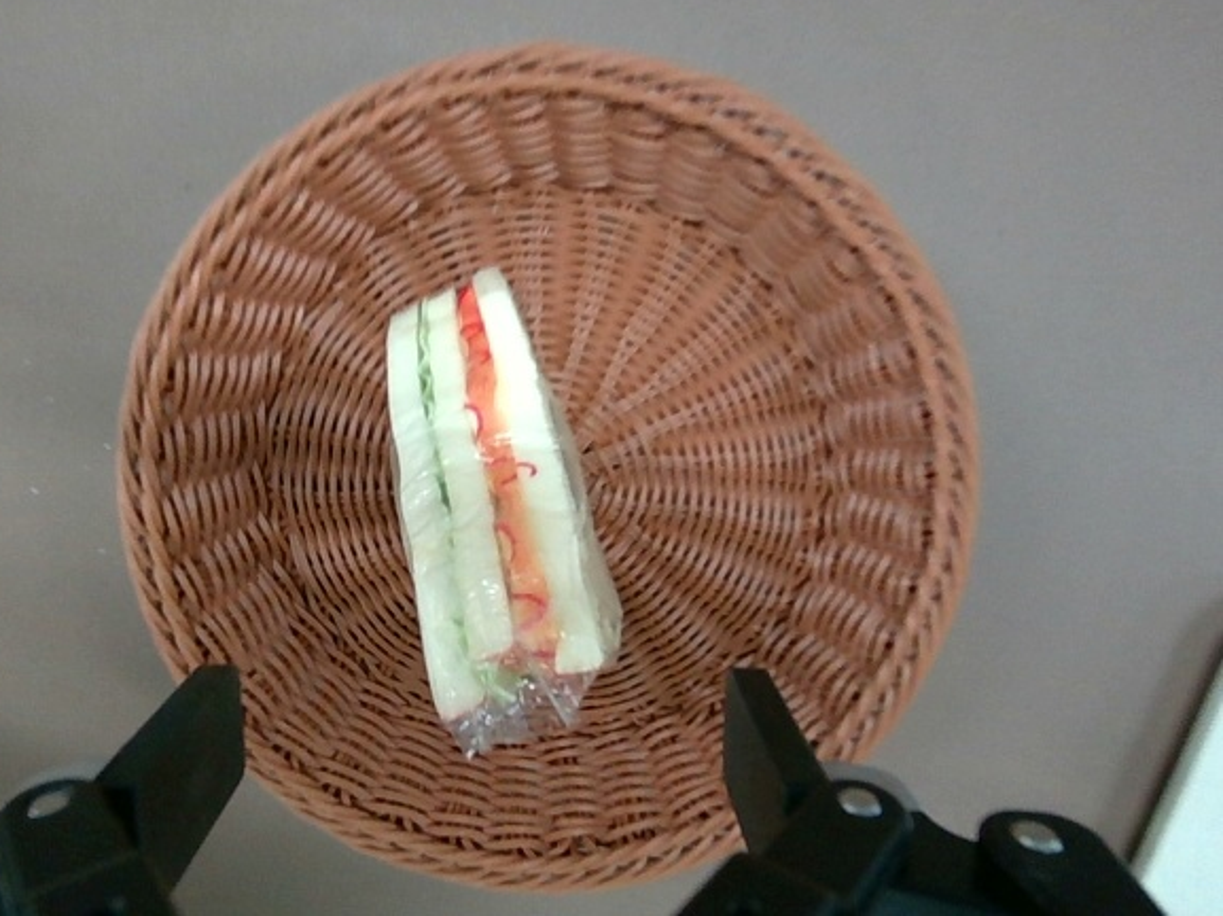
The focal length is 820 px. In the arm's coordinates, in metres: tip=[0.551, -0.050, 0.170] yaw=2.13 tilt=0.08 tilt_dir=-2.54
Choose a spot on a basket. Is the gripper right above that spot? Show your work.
Basket: pixel (740, 323)
Spot straight below the gripper: (507, 580)
Error right in the picture ≈ 0.085 m
Error up in the picture ≈ 0.074 m
Picture right, in the arm's axes = (cos(yaw), sin(yaw)) = (cos(2.13), sin(2.13)) = (-0.531, 0.848)
Picture up, in the arm's axes = (-sin(yaw), cos(yaw)) = (-0.848, -0.531)
Move = error right × picture right + error up × picture up = 0.085 × (-0.531, 0.848) + 0.074 × (-0.848, -0.531) = (-0.108, 0.033) m
Goal = tip + move = (0.551, -0.050) + (-0.108, 0.033) = (0.443, -0.017) m
Length of the move = √((-0.108)² + 0.033²) = 0.113 m
Lined up (within 0.02 m)? 0.113 ≥ 0.02, so no
